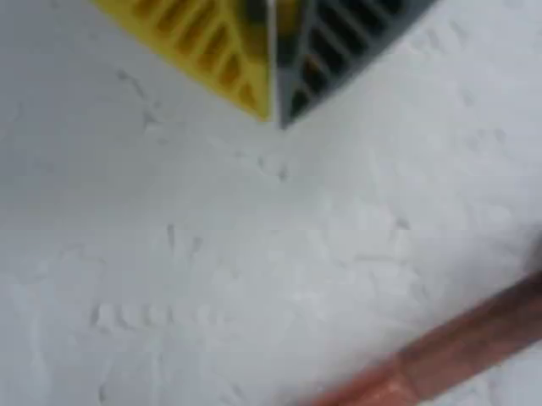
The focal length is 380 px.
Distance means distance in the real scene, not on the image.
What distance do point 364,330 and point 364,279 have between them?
19 millimetres

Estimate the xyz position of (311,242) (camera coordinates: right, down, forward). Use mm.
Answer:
(20, 18, 159)

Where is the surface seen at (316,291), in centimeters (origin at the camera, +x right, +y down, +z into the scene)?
(2.2, 3.8, 15.5)

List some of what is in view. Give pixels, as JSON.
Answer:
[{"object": "copper shaft", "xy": [449, 354]}]

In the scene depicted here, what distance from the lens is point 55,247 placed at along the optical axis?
0.159 meters

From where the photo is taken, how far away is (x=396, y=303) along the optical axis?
154 mm

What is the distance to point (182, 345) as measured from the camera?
15.1cm

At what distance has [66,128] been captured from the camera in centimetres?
16.7

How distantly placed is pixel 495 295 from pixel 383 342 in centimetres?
4.9

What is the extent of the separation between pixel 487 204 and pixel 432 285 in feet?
0.137

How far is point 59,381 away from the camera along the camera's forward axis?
0.148m

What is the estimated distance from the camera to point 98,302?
0.155 metres

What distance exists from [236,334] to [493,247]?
0.110 metres

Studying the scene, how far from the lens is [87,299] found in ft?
0.508

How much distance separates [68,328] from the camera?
15.3cm
